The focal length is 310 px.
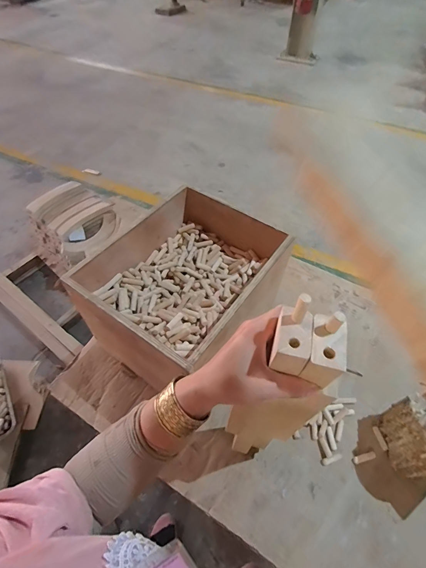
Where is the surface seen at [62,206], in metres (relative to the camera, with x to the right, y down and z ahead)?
(-0.793, -0.409, 1.624)

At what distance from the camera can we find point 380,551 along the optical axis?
49.0cm

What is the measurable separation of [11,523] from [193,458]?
356mm

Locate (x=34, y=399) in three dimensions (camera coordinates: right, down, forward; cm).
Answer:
(-78.5, 50.5, 135.4)

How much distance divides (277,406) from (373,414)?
1.134 feet

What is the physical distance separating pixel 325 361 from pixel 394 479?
46.3 centimetres

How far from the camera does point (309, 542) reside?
1.606ft

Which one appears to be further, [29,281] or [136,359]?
[29,281]

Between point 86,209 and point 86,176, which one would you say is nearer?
point 86,209

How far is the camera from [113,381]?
64.6 centimetres

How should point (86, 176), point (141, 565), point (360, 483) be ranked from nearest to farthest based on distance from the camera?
point (141, 565) → point (360, 483) → point (86, 176)

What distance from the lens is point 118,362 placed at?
0.668 m

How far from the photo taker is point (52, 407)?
53.15 inches

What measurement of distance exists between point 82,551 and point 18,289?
6.179 feet

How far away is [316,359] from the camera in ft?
0.824

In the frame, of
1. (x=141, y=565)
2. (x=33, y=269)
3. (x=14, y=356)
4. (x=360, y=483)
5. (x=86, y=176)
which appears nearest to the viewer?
(x=141, y=565)

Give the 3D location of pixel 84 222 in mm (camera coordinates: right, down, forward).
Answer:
(-677, -324, 1623)

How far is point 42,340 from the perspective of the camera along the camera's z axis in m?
1.601

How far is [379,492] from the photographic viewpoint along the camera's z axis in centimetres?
53.2

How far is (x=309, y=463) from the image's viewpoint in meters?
0.558

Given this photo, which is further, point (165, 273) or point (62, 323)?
point (62, 323)

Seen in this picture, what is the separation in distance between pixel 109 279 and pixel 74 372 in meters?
0.229

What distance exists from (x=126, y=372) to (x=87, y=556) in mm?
430
